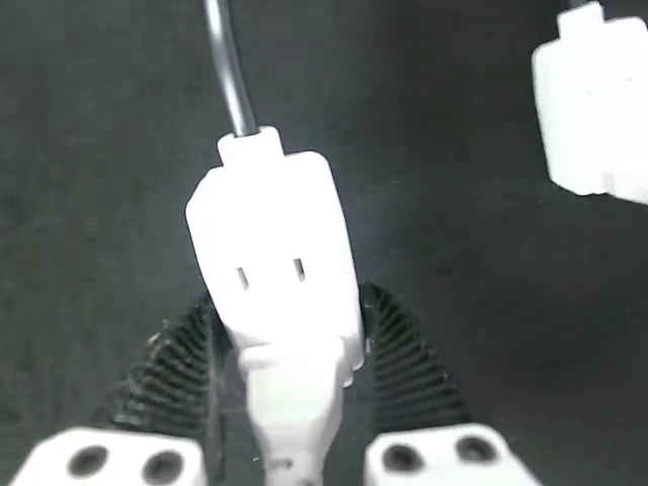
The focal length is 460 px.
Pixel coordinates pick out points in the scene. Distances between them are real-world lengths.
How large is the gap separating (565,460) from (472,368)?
68 mm

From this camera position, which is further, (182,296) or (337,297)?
(182,296)

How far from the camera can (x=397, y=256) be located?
0.579ft

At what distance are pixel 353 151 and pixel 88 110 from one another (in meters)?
0.093

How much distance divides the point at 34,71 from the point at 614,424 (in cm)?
26.8

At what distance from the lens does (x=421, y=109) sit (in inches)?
6.27

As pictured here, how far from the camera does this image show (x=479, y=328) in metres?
0.187

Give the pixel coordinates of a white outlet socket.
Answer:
(271, 243)

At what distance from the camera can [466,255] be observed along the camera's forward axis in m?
0.176

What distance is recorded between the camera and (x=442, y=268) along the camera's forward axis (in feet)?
0.584

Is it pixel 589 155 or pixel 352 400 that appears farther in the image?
pixel 352 400

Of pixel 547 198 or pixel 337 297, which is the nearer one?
pixel 337 297

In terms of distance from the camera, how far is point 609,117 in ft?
0.450

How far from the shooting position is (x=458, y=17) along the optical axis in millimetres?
149

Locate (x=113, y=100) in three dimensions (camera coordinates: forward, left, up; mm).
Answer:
(157, 70, 46)

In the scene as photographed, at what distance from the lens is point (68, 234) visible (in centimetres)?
17.5

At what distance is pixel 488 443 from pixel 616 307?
138 millimetres

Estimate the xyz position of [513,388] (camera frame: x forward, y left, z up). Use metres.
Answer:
(0.196, -0.083, -0.065)
